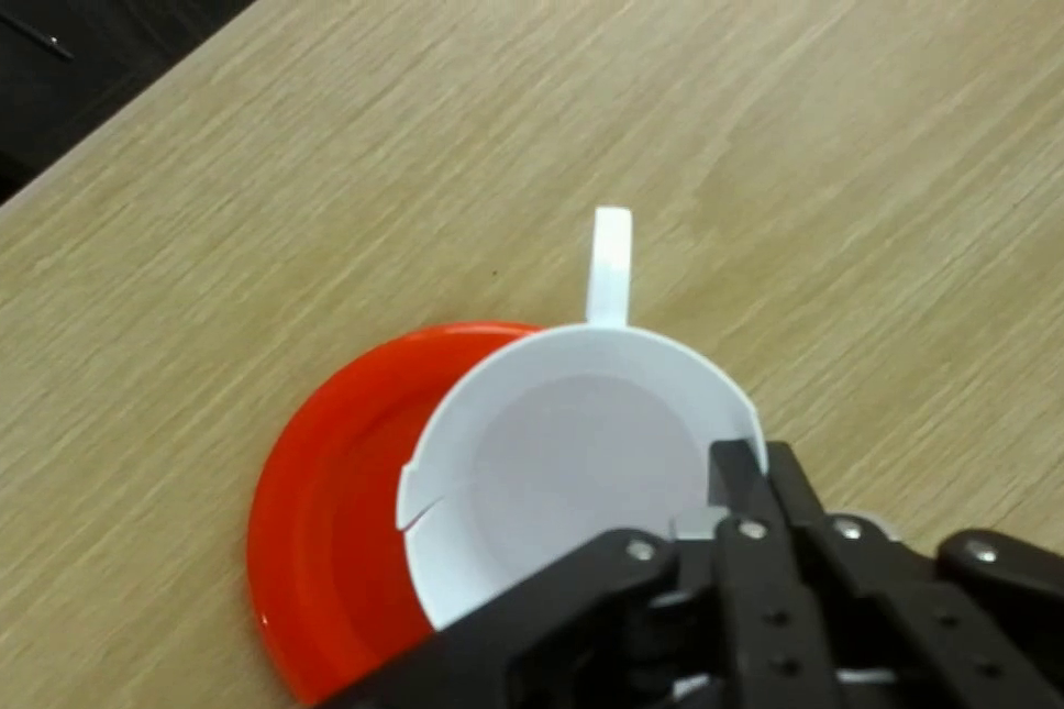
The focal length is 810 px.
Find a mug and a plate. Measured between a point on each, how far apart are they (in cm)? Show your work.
Mug: at (579, 462), depth ≈ 18.4 cm
Plate: at (311, 527), depth ≈ 23.8 cm
Offset across the image ≈ 8.4 cm
Depth offset = 23.8 - 18.4 = 5.4 cm
Distance = √(offset across the image² + depth offset²) = √(8.4² + 5.4²) = 10.0 cm
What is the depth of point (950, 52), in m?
0.273
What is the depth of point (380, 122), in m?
0.244
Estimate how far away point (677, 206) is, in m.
0.259
